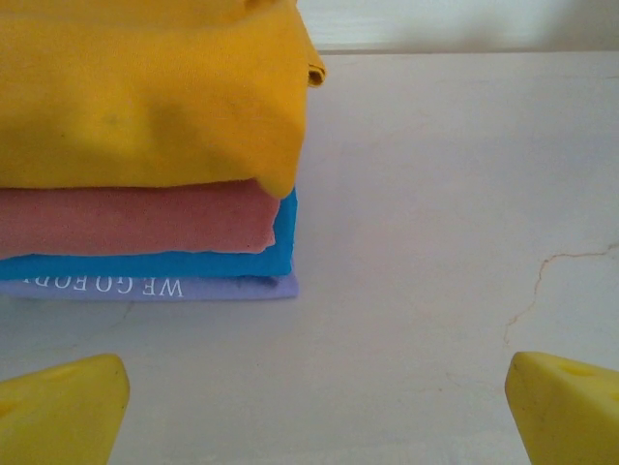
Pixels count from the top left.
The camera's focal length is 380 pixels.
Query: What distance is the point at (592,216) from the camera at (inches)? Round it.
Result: 9 inches.
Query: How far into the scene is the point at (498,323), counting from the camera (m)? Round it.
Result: It's about 0.18 meters away.
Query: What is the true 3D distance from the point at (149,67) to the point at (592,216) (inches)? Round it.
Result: Around 10 inches, point to point.
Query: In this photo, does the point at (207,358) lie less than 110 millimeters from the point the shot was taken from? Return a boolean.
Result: false
